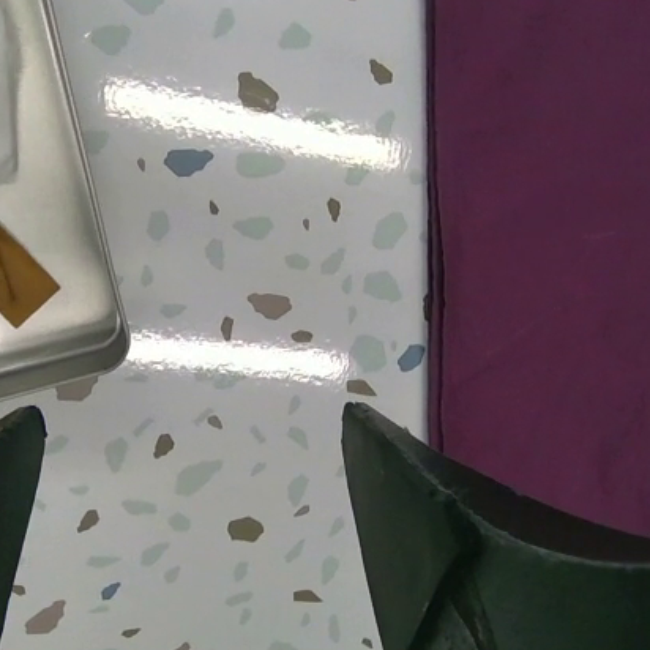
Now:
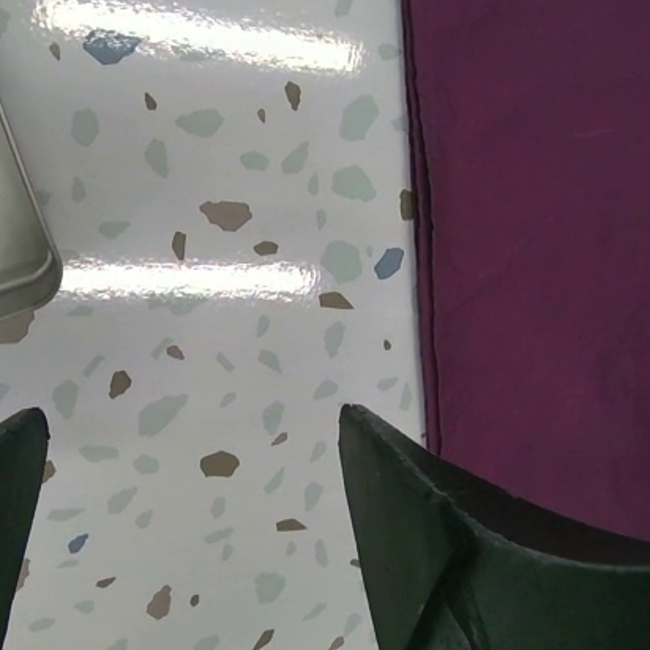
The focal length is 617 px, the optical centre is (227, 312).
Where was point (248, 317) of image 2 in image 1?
[282, 396]
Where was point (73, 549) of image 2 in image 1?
[105, 596]
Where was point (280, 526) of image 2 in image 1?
[296, 595]
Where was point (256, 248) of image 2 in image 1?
[293, 335]
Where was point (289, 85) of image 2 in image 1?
[331, 201]
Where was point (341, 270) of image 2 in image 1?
[367, 360]
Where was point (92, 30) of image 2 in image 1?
[172, 150]
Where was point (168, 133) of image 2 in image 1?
[226, 234]
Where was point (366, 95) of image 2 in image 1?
[397, 212]
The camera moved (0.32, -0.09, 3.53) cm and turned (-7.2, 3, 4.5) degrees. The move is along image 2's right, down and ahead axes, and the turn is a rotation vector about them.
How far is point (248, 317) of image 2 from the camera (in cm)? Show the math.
Same point in image 1: (282, 396)
Lens distortion: small
Without the rotation = (282, 396) rotated by (7.2, -3, -4.5) degrees = (253, 315)
Shift in x = 253 - 248 = 5 px, too small to triangulate
Depth: about 25.6 cm
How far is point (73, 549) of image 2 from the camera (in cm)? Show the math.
Same point in image 1: (105, 596)
Lens distortion: small
Without the rotation = (105, 596) rotated by (7.2, -3, -4.5) degrees = (97, 519)
Shift in y = 519 - 549 = -30 px
Pixels from centre = 519 - 312 = 207 px
Depth = (focal length * move down - pixels from centre * move ahead) / shift = (617 * (-0.09) - 207 * 3.53) / (-30) = (-55.53 - 730.71) / (-30) = -786.24 / (-30) = 26.2 cm
